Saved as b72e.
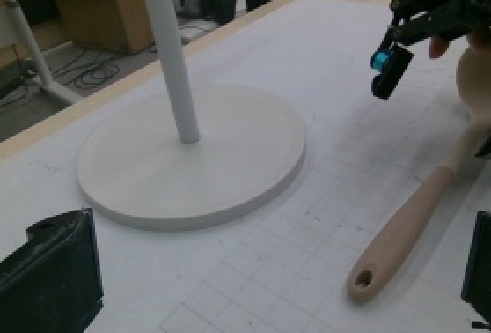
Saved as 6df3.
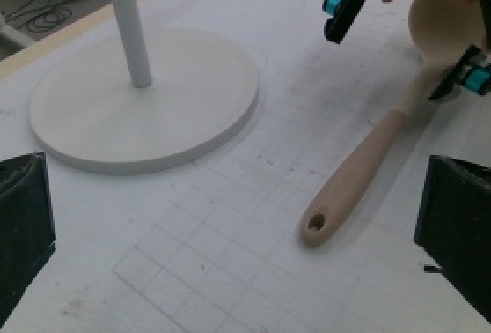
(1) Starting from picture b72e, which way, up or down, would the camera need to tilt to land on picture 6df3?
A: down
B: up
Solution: A
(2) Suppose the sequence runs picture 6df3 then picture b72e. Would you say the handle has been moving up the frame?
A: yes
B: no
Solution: B
